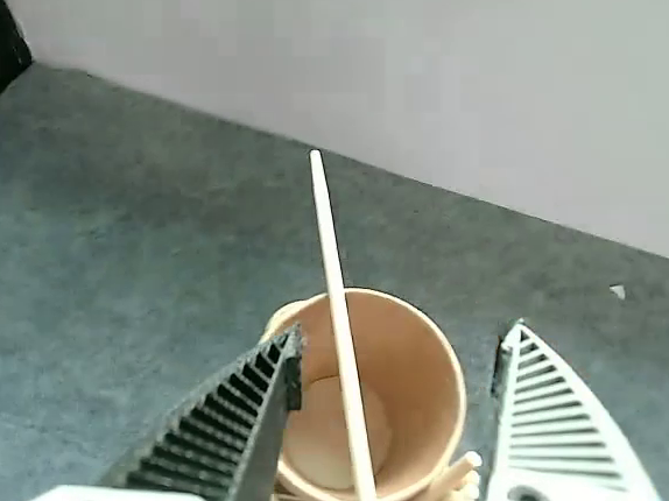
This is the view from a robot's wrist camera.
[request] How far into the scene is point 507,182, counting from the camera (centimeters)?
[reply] Close to 42.6 cm.
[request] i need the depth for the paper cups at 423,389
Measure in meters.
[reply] 0.210 m from the camera.
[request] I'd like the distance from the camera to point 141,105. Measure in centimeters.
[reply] Looks like 49.2 cm.
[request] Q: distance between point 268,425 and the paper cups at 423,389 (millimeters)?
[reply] About 118 mm apart.
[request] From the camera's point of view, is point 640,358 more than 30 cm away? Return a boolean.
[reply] True
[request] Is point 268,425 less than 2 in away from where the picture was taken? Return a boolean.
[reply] False
